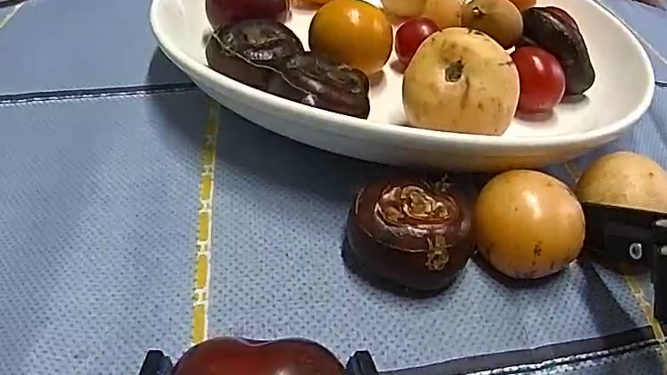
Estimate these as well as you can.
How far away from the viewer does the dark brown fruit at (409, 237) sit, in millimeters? Depth: 163 millimeters.
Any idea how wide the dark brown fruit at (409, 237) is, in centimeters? Best guess: 4.2 centimeters.
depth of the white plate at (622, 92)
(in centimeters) Its depth is about 21.5 centimeters.
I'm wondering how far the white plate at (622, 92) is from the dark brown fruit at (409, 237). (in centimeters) They're about 15.4 centimeters apart.
